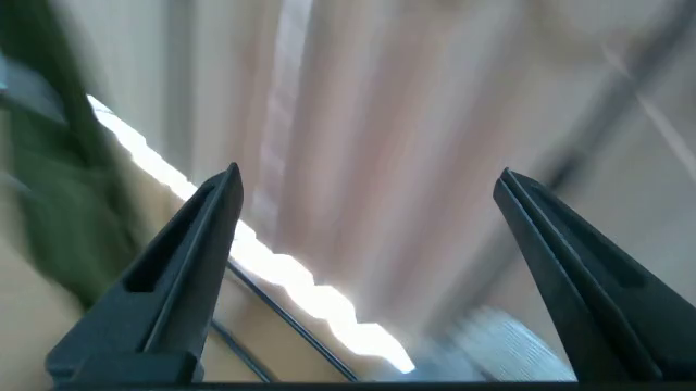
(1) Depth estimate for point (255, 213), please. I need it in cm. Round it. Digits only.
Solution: 105
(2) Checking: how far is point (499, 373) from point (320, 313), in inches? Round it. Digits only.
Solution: 19
